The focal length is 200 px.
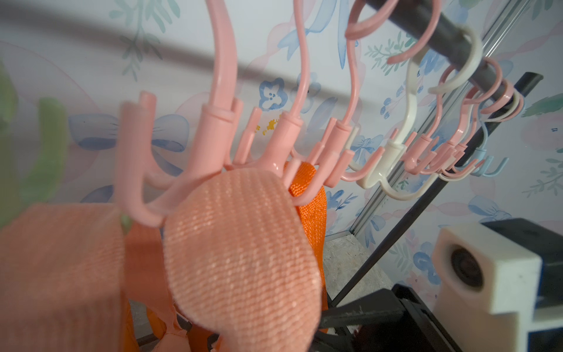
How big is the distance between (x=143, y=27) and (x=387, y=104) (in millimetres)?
533

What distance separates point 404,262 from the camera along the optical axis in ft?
2.473

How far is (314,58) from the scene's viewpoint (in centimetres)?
35.6

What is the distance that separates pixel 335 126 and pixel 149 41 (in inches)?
9.87

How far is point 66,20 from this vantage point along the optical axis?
0.652ft

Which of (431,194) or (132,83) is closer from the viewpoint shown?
(132,83)

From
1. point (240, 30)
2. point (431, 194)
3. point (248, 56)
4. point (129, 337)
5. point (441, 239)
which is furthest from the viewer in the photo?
point (431, 194)

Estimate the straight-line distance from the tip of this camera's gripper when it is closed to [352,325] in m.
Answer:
0.070

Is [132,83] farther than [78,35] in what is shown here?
Yes

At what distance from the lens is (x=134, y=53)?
23.8 centimetres

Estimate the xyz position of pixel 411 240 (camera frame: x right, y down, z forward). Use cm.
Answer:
(49.7, 21.4, 72.9)

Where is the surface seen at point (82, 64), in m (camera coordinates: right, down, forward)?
(-0.220, -0.121, 0.222)

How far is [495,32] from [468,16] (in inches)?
5.25

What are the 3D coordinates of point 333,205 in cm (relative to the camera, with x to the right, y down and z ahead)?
(20.2, 9.0, 71.2)

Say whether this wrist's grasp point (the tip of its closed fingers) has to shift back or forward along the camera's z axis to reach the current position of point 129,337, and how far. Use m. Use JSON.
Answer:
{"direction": "back", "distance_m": 0.022}

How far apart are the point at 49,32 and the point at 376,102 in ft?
1.853

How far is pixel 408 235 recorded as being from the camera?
2.420 ft

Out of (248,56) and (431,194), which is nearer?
(248,56)

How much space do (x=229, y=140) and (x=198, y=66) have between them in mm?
267

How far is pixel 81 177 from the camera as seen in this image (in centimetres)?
28.3

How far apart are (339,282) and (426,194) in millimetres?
422

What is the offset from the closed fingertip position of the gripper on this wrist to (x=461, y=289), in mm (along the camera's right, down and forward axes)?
(103, 8, 15)

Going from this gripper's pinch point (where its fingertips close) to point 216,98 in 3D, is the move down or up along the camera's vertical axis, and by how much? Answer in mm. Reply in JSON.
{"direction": "up", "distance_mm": 75}

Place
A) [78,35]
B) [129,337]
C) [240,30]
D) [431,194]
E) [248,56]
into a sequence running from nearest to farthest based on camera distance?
[129,337], [78,35], [240,30], [248,56], [431,194]

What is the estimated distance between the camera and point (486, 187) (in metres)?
0.557

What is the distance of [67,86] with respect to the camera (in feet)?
0.738

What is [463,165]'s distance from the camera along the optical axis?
0.311 m
